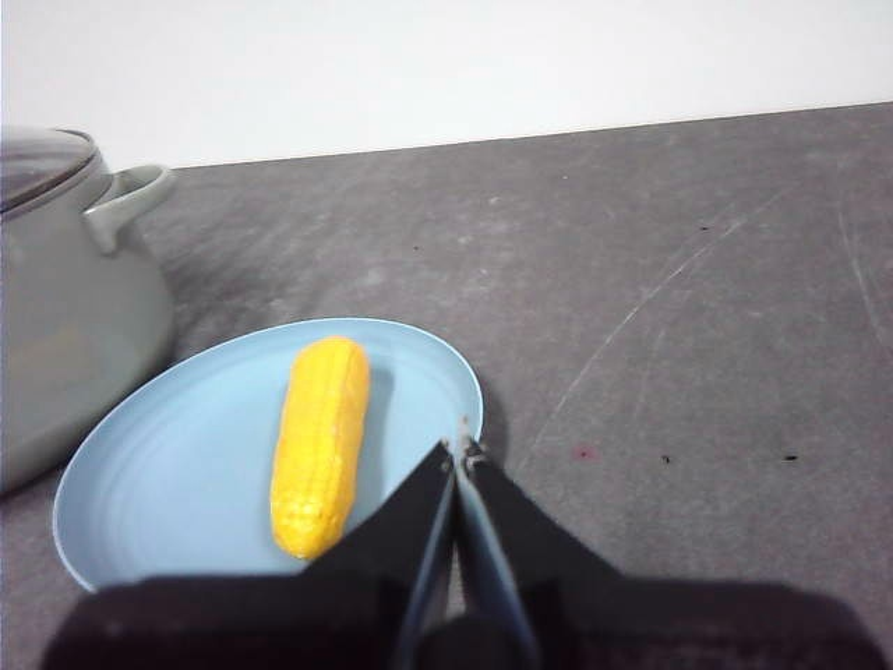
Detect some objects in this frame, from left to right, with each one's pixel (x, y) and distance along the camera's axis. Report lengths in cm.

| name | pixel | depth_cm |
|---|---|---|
| gray pot | [88, 309] | 32.1 |
| light blue plate | [175, 479] | 31.3 |
| yellow corn cob | [313, 483] | 25.9 |

